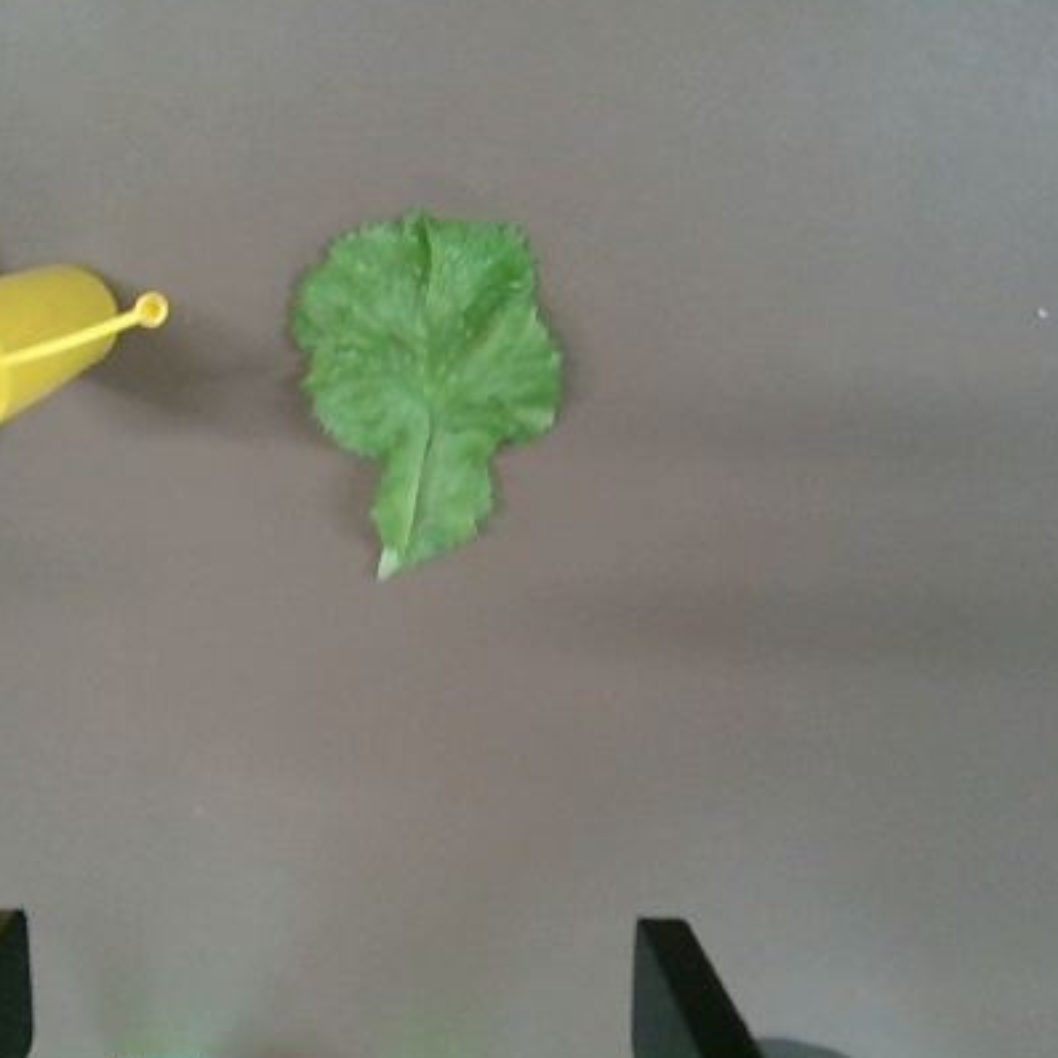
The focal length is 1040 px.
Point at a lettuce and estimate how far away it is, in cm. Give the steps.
Location: (430, 363)
Edges: (378, 226), (494, 507)
Size in pixels = sqrt((494 - 378)**2 + (507 - 226)**2) = 304 px
Physical size ~ 13.7 cm
Depth = focal length * physical size / size in pixels = 1040 * 13.7 / 304 = 46.9 cm
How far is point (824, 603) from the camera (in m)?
0.517
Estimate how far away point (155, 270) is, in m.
0.462
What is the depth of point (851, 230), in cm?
44.9
